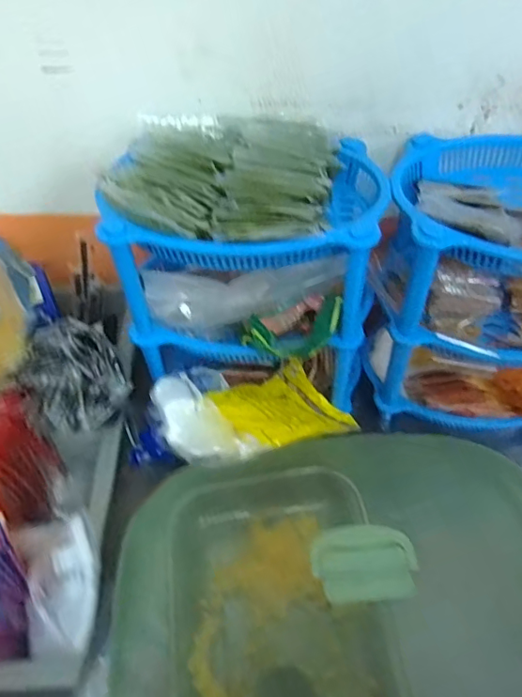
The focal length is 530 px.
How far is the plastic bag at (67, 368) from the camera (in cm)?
55.9
